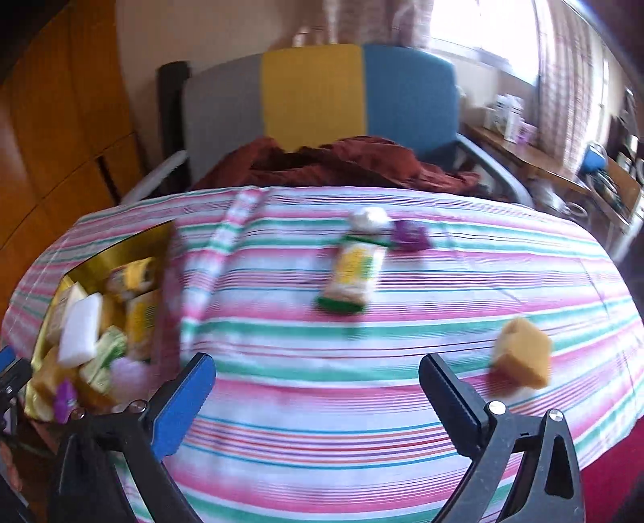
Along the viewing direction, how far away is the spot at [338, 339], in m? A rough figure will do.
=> 0.23 meters.
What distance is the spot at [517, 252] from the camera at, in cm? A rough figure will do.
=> 30 centimeters.
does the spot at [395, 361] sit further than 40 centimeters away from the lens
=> No.
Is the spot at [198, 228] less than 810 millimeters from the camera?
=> Yes.
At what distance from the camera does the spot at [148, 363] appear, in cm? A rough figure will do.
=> 20 centimeters.
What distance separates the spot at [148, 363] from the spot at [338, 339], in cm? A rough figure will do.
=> 19 centimeters.
